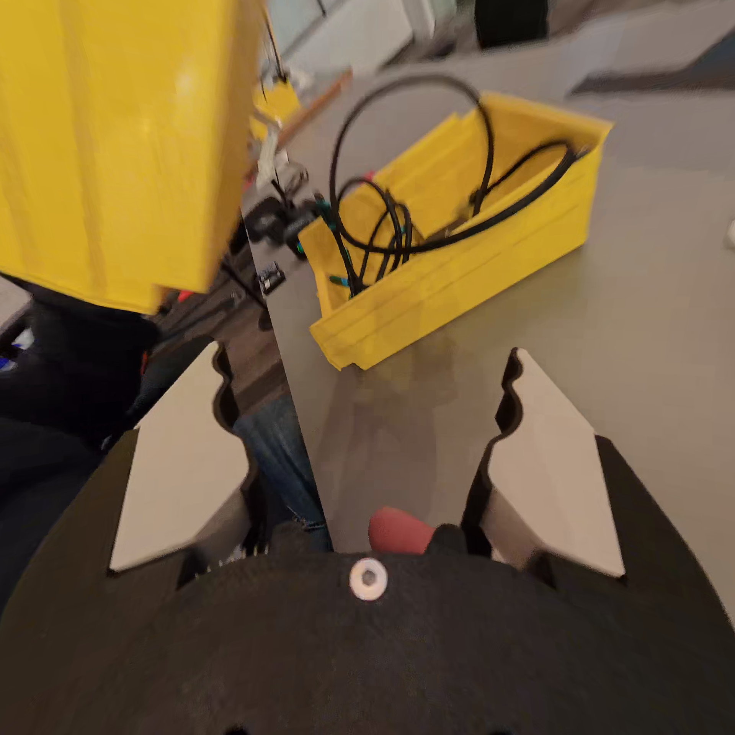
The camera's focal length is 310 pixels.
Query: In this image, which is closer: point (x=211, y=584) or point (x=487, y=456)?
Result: The nearer one is point (x=211, y=584).
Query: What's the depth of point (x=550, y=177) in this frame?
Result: Close to 22.1 cm.
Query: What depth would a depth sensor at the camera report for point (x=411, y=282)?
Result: I'd say 29.1 cm.
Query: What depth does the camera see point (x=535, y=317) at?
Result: I'd estimate 29.4 cm.
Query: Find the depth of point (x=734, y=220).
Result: Roughly 24.5 cm from the viewpoint.
